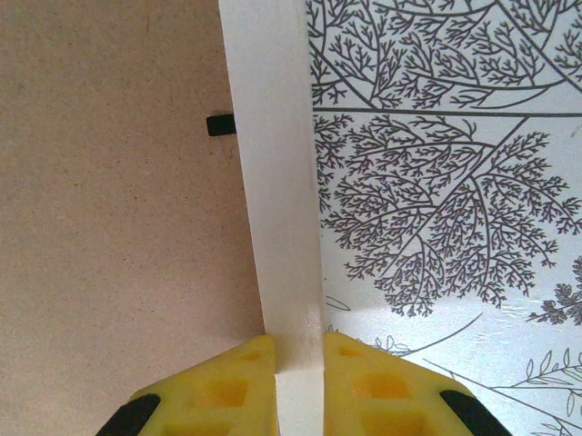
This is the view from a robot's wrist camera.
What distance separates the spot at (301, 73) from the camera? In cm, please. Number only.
7.6
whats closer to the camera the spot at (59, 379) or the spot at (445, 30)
spot at (445, 30)
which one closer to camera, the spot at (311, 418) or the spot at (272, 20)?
spot at (272, 20)
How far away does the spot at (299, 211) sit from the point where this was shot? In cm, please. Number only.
8.4
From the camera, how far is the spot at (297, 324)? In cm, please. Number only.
9.3
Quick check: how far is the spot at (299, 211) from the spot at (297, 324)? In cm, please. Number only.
3.1
